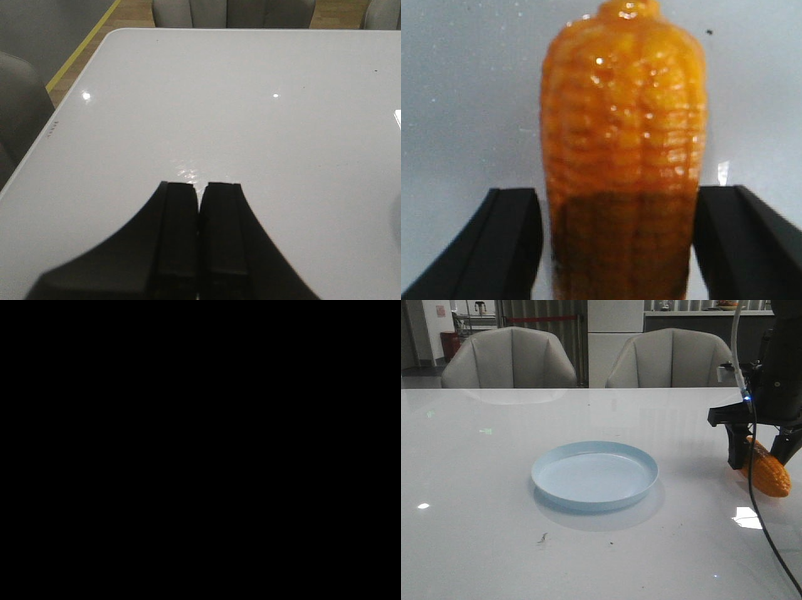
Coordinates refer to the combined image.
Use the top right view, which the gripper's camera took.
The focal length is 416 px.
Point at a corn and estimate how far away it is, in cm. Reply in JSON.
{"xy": [624, 134], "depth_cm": 9.0}
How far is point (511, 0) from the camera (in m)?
0.126
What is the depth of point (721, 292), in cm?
8.9
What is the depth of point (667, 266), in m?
0.101
